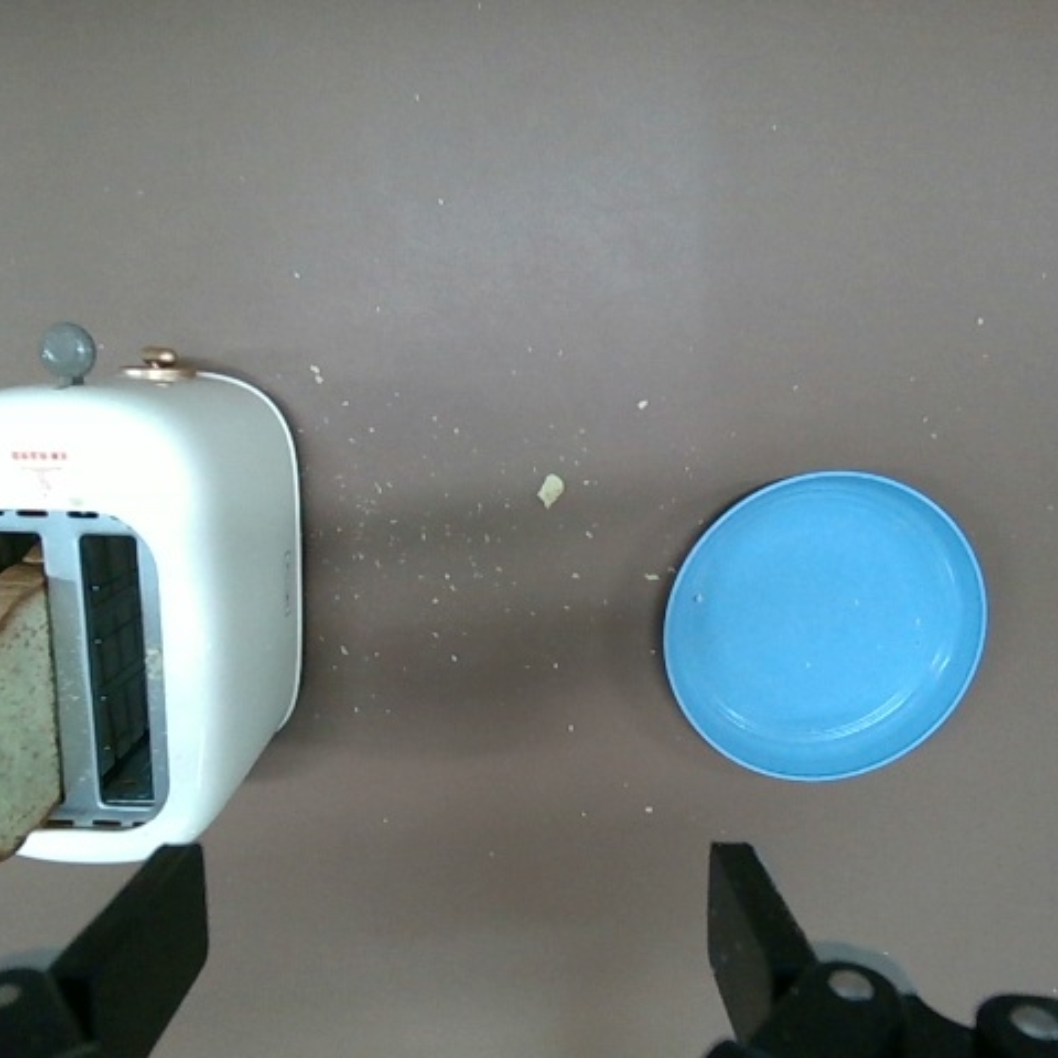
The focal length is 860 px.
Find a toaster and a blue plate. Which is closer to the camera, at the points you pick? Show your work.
Toaster: at (146, 479), depth: about 36.1 cm
Blue plate: at (827, 607), depth: about 53.7 cm
Depths: 36.1 < 53.7
Closer to the camera: toaster
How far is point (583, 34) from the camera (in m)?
0.47
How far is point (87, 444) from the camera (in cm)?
35.6
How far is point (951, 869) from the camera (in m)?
0.58
